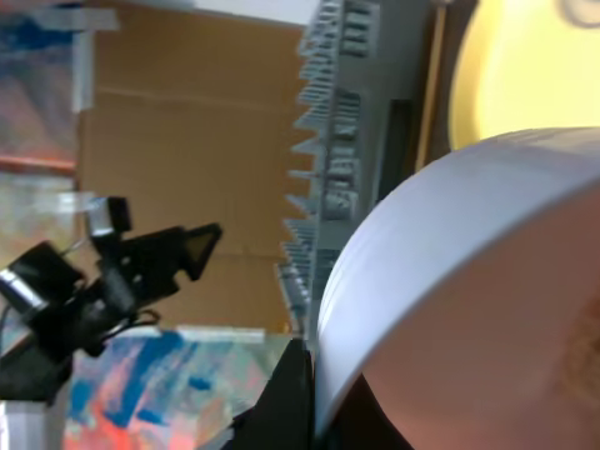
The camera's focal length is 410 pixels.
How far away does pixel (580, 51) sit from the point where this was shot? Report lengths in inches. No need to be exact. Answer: 9 in.
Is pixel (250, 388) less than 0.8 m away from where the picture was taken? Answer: No.
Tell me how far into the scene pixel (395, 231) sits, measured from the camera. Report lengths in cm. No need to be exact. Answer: 8 cm.
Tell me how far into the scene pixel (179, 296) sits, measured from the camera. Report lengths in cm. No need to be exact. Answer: 107 cm.
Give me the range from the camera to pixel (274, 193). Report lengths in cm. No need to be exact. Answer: 107 cm.
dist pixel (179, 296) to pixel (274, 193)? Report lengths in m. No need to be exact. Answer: 0.37 m.
